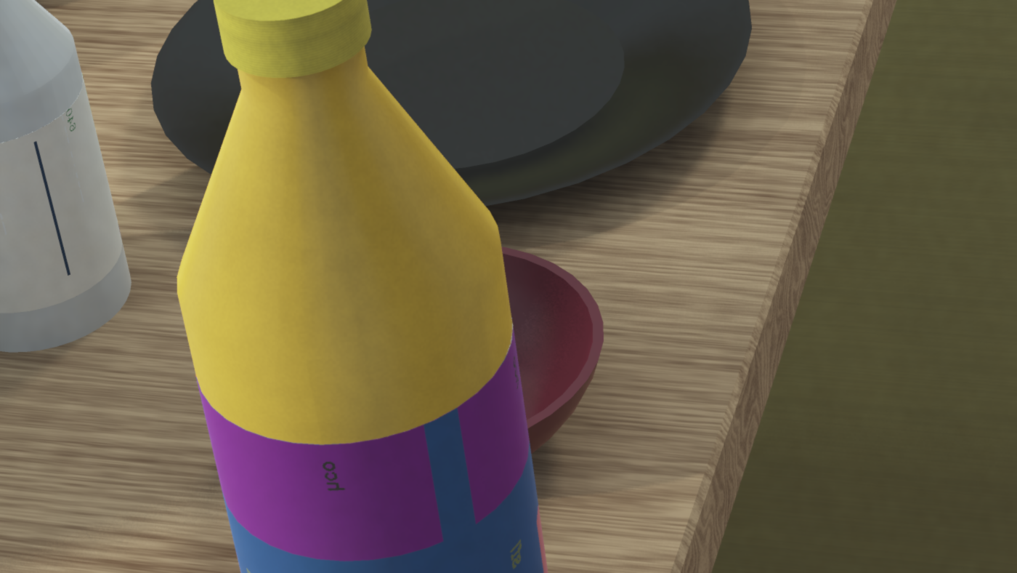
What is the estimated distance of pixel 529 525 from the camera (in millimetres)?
612

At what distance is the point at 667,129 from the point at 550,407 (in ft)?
0.522

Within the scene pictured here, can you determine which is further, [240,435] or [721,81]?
[721,81]

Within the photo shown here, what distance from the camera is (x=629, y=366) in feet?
2.612

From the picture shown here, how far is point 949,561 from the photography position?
5.324 feet

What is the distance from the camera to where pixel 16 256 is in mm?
816

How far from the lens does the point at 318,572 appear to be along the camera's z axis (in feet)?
1.937

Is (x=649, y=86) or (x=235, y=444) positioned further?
(x=649, y=86)

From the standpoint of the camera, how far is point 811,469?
5.282 ft

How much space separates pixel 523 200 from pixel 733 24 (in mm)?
101

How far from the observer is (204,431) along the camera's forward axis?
79.4 centimetres

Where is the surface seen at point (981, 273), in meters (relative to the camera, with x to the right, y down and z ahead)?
(0.258, -0.007, 1.493)

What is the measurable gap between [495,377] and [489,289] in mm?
21

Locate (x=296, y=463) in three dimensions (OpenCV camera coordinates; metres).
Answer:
(-0.044, 0.037, 0.573)

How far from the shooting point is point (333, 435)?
0.566 metres

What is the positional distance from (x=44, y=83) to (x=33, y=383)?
0.305ft

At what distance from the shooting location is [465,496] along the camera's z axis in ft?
1.921

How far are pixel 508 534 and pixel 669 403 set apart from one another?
18.5 centimetres

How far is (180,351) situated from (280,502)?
0.828 feet

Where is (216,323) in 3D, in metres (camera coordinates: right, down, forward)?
(-0.060, 0.008, 0.563)
